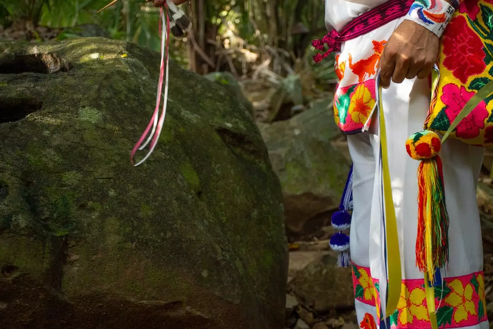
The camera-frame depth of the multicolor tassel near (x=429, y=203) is 5.8 feet.
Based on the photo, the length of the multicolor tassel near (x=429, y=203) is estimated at 0.9 feet.
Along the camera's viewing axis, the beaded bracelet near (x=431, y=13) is 5.6 feet out.
